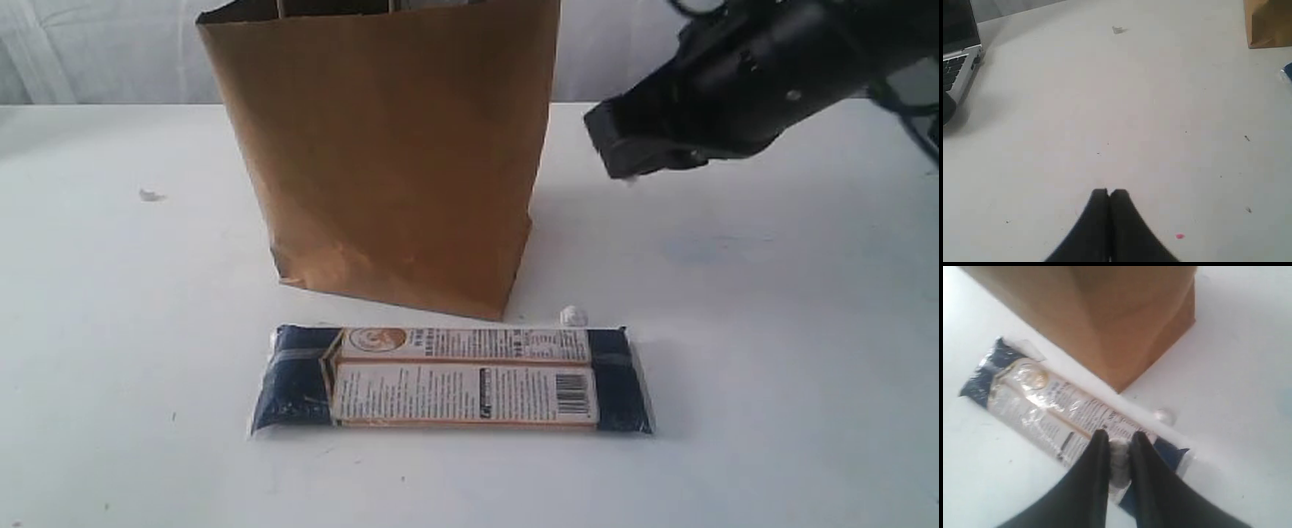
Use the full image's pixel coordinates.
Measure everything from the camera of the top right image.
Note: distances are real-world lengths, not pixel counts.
Estimate the distance that separates the spot at pixel (1006, 53) and the spot at pixel (1056, 77). Reply in plain English.
=> I'd say 0.128 m.
what is distance of the spot at pixel (1006, 53) to the camera
Reply in plain English.
=> Maybe 0.466 m.
Roughly how far is the spot at pixel (1006, 0) from the spot at pixel (948, 22) in the actual scene? Reply in plain English.
=> Estimated: 0.183 m.
I'd like to know the distance between the spot at pixel (1285, 186) and the spot at pixel (1008, 158). Reply in plain English.
=> Best guess: 0.224 m.
Need depth of the spot at pixel (1056, 77) from the camera. Reply in plain English.
=> Roughly 0.385 m from the viewpoint.
Please tell me the depth of the spot at pixel (1008, 158) as seen from the camera. Reply in plain English.
=> Roughly 0.294 m.
Camera distance of the spot at pixel (1006, 0)? Reply in plain English.
=> It's 0.583 m away.
